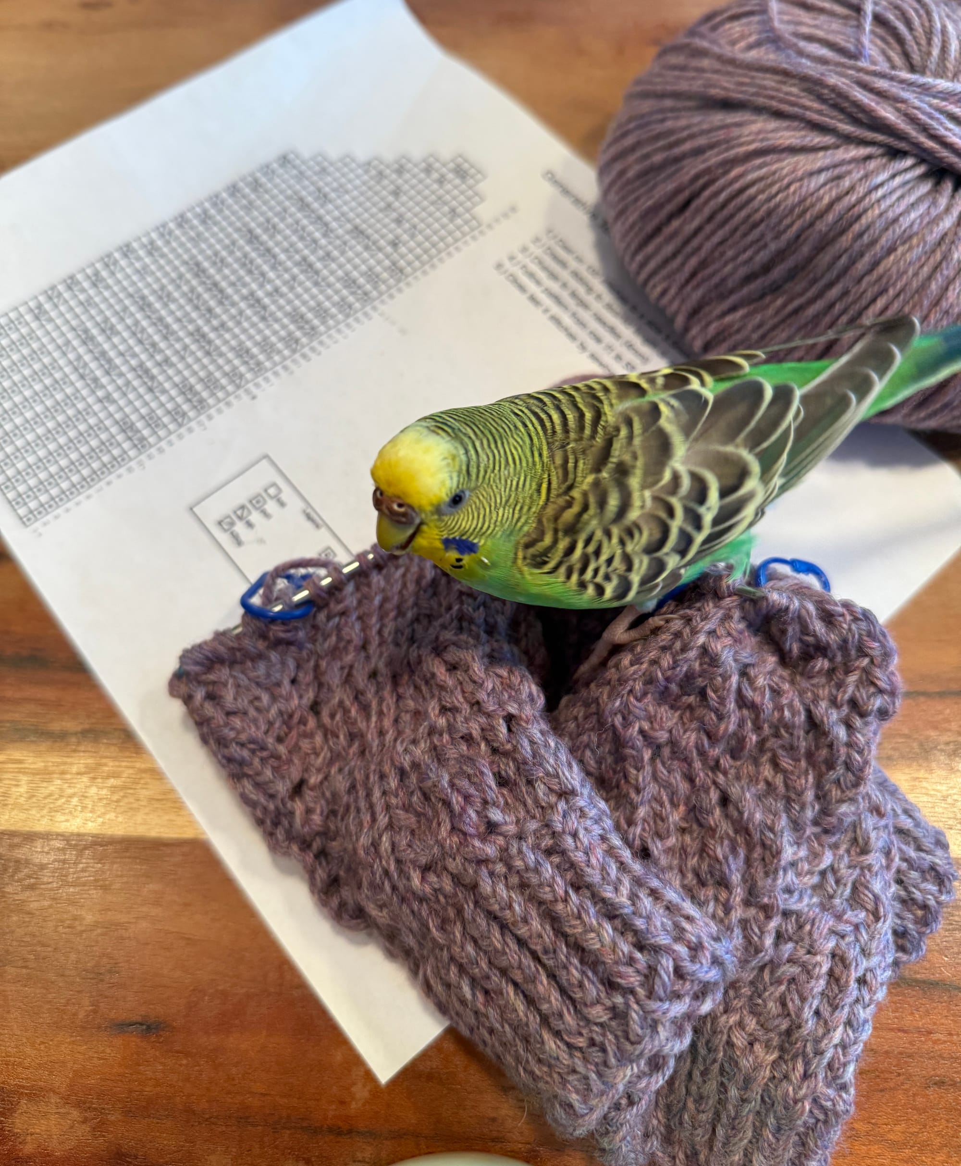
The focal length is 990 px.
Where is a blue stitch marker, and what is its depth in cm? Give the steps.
Pixel: (794, 567)
Opposite edges: (755, 568), (826, 575)
Size in the image = √((826 − 755)² + (575 − 568)²) = 71 px
Actual size ≈ 1.8 cm
Distance = focal length × actual size ÷ size in the image = 990 × 1.8 ÷ 71 = 25.1 cm
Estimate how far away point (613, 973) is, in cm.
20.0
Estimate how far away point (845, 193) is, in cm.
24.3
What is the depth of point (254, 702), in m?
0.237
